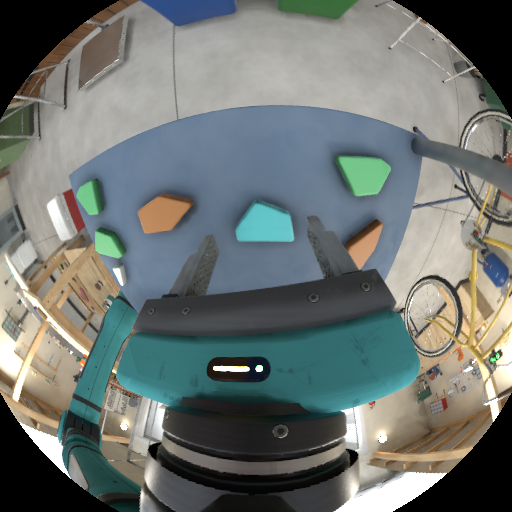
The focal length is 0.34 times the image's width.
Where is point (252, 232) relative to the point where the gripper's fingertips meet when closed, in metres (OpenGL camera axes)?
(-0.007, 0.006, -0.029)

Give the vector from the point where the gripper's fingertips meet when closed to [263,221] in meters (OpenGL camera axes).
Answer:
(0.004, 0.016, -0.022)

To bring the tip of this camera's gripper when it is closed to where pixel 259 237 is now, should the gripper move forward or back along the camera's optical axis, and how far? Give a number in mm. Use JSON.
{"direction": "forward", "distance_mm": 33}

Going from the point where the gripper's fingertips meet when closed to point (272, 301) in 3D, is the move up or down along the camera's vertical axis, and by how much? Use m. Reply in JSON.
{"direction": "down", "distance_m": 0.035}

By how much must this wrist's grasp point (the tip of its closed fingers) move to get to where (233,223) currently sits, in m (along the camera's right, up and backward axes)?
(-0.029, 0.017, -0.039)

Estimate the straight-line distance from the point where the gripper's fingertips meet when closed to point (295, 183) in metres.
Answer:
0.066

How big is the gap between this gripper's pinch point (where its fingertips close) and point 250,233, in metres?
0.032

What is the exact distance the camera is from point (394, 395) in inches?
85.88

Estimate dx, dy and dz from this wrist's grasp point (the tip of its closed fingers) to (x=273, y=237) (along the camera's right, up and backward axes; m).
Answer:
(0.015, 0.001, -0.032)

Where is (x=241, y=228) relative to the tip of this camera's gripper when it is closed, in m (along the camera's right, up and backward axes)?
(-0.019, 0.010, -0.027)

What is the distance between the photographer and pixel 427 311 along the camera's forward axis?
1.868 metres

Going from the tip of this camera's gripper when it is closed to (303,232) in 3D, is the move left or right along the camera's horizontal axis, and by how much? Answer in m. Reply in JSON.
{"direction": "right", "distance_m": 0.051}

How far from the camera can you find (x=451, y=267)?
1.291 meters

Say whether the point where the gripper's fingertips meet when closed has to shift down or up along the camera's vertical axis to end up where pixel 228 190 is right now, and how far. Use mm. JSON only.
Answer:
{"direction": "up", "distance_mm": 48}

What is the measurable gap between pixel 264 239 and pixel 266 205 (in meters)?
0.038

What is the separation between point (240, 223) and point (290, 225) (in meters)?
0.051

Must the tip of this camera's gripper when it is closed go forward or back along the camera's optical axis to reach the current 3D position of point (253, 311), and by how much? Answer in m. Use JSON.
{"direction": "back", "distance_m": 0.092}

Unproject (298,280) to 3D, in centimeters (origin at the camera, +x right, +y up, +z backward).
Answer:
(6.0, -3.4, -23.9)

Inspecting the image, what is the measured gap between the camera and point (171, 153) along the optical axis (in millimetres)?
143

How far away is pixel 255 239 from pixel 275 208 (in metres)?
0.040
